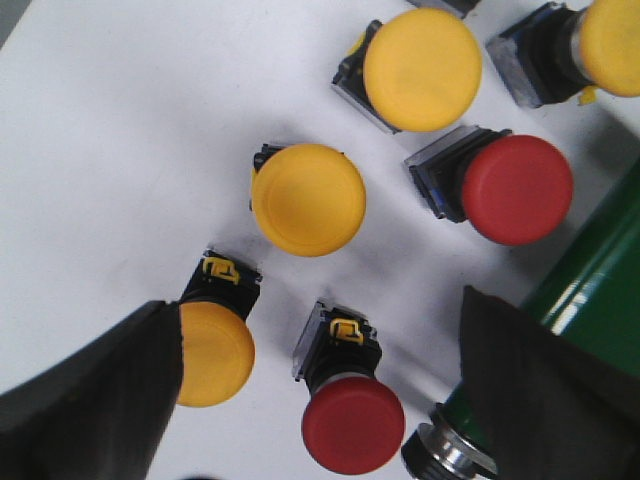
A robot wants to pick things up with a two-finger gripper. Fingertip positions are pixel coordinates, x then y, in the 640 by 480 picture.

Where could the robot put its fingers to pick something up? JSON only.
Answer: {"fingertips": [[458, 252], [511, 107]]}

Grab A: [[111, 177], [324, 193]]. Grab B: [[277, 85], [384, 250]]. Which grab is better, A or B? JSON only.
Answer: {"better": "B", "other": "finger_hits_object"}

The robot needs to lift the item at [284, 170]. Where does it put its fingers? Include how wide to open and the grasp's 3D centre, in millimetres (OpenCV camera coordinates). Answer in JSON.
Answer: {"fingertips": [[233, 221], [375, 157]], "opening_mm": 61, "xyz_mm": [-6, -11, 192]}

